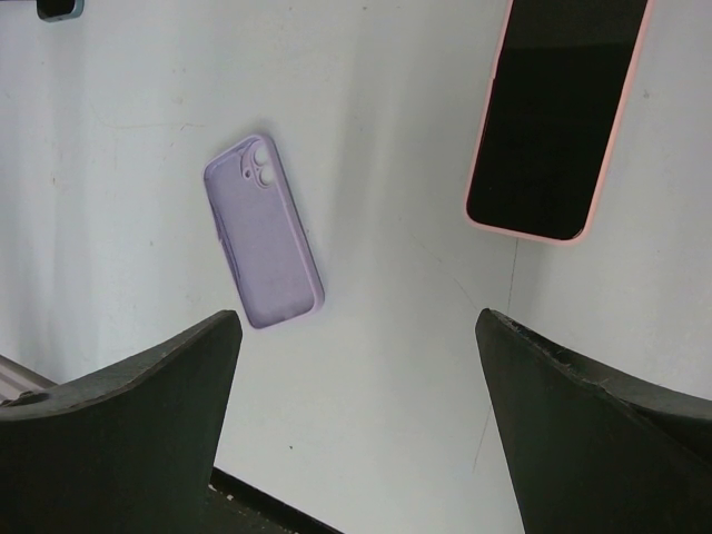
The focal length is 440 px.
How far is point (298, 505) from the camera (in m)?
0.366
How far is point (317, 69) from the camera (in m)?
0.329
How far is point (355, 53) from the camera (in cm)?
31.4
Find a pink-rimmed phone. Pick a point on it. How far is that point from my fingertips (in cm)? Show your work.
Where the fingertips would meet: pixel (357, 319), depth ≈ 14.9 cm
Pink-rimmed phone: pixel (555, 116), depth ≈ 24.7 cm
Ahead = object depth - fingertip depth = 24.7 - 14.9 = 9.8 cm
Right of the fingertips ≈ 11.3 cm
Down from the fingertips ≈ -10.5 cm
Distance = √(ahead² + right² + down²) = √(9.8² + 11.3² + (-10.5)²) = 18.3 cm
